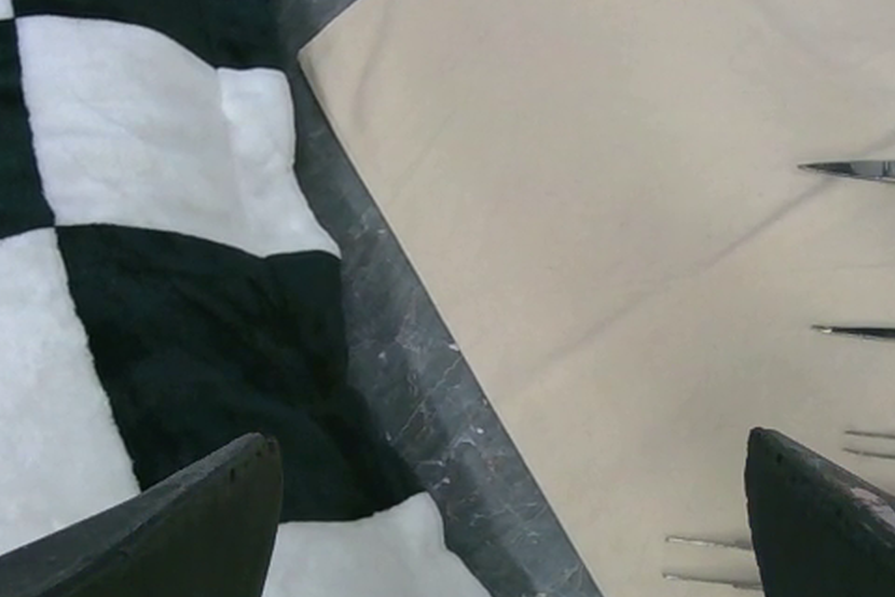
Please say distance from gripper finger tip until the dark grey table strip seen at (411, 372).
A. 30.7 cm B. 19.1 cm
A
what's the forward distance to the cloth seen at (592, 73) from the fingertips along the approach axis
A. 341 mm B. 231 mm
A
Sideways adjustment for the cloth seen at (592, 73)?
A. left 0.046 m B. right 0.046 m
B
